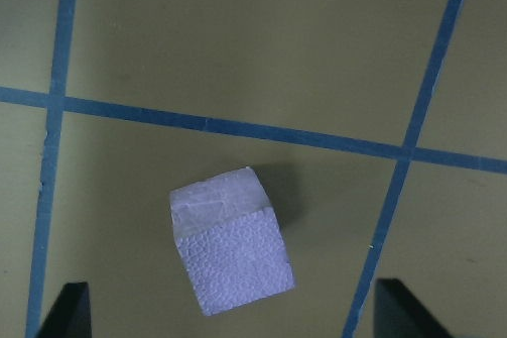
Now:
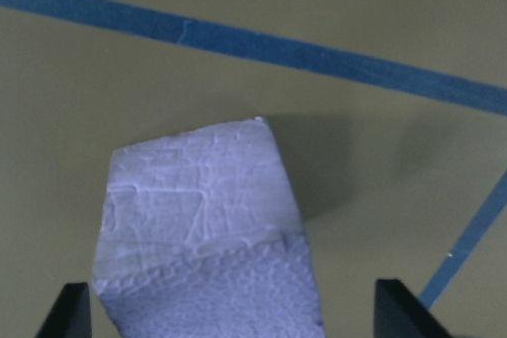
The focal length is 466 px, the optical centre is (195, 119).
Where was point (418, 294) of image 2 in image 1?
[359, 277]
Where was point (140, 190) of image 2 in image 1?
[189, 205]
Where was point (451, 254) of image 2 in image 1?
[371, 246]
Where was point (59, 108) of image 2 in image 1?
[141, 169]
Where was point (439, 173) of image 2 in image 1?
[352, 192]
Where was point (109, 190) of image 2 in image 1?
[172, 208]
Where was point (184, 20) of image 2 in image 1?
[206, 119]
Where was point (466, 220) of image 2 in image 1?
[375, 222]
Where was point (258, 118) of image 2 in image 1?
[247, 167]
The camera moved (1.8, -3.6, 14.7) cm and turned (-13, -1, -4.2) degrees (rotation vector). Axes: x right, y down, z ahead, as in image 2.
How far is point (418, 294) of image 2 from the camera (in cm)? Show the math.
In image 1: (359, 277)
Lens distortion: small
With the camera's turn undone = (359, 277) rotated by (13, 1, 4.2) degrees = (352, 178)
Parallax in y = 178 − 294 = -116 px
Pixels from centre = 178 − 119 = 59 px
Depth = (focal length × move down − pixels from centre × move ahead) ÷ parallax = (466 × (-3.6) − 59 × 14.7) ÷ (-116) = (-1677.6 − 867.3) ÷ (-116) = -2544.9 ÷ (-116) = 21.9 cm
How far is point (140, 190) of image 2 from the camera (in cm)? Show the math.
In image 1: (189, 205)
Lens distortion: small
With the camera's turn undone = (189, 205) rotated by (13, 1, 4.2) degrees = (195, 98)
Parallax in y = 98 − 190 = -92 px
Pixels from centre = 98 − 119 = -21 px
Depth = (focal length × move down − pixels from centre × move ahead) ÷ parallax = (466 × (-3.6) − (-21) × 14.7) ÷ (-92) = (-1677.6 − (-308.7)) ÷ (-92) = -1368.9 ÷ (-92) = 14.9 cm
